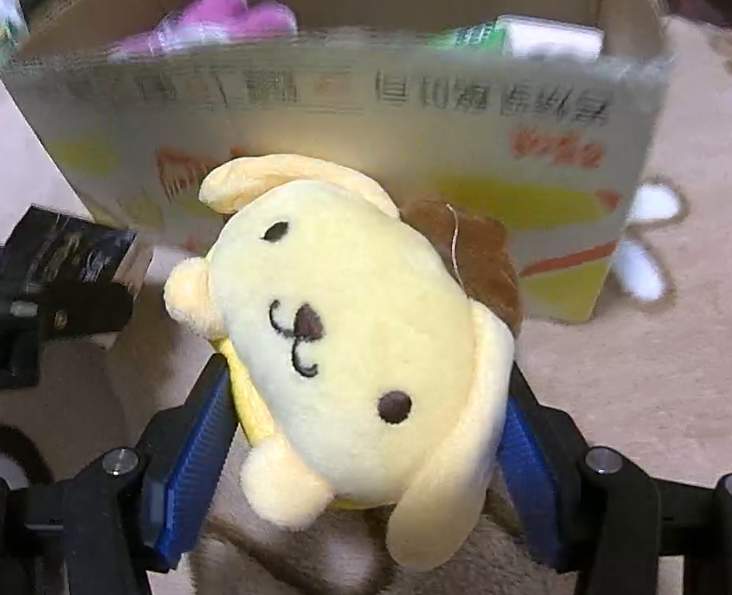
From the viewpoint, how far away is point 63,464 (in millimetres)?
169

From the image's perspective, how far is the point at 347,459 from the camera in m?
0.09

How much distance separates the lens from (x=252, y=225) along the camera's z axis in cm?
11.1

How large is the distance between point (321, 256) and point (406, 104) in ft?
0.14

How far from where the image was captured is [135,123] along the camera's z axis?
5.86 inches

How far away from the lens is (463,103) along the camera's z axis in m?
0.11

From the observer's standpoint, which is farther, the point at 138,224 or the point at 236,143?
the point at 138,224

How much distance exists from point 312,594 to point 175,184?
15.2cm

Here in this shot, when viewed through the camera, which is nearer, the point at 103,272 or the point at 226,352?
the point at 226,352

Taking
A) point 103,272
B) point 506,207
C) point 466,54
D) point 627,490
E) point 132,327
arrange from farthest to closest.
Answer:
point 132,327
point 103,272
point 506,207
point 466,54
point 627,490

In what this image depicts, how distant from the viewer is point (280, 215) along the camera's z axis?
4.32 inches

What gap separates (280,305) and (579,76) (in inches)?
3.15

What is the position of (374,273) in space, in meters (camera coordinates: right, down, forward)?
(0.002, -0.005, 0.102)

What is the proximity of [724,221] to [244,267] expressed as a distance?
0.673ft

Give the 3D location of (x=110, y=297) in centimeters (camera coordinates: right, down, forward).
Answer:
(-9.0, 0.2, 15.8)

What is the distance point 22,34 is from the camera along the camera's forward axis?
802 mm

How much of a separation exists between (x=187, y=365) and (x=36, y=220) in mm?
89

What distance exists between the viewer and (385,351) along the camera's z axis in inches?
3.75

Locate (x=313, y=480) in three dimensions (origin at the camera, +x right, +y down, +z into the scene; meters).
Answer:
(-0.010, 0.038, 0.097)

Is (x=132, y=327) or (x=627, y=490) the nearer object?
(x=627, y=490)

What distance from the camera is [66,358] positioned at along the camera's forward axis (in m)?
0.20

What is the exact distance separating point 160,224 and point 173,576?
5.74 inches

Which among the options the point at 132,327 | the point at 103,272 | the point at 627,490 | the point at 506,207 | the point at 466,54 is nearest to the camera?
the point at 627,490
